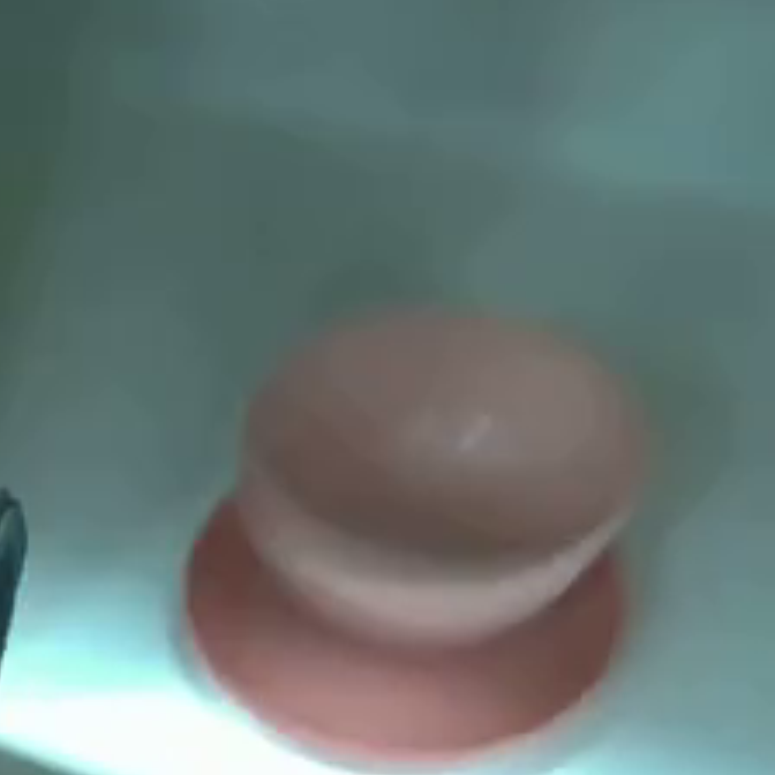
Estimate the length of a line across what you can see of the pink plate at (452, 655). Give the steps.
Physical size ≈ 14.6 cm
Edges: (191, 623), (600, 674)
Size in pixels = √((600 − 191)² + (674 − 623)²) = 412 px
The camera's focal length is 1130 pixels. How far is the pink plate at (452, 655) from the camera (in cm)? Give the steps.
Distance = focal length × physical size ÷ size in pixels = 1130 × 14.6 ÷ 412 = 40.0 cm
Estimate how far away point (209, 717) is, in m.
0.398
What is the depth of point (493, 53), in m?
0.649
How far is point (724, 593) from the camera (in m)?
0.433
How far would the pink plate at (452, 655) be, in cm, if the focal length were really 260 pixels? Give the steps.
Distance = focal length × physical size ÷ size in pixels = 260 × 14.6 ÷ 412 = 9.2 cm
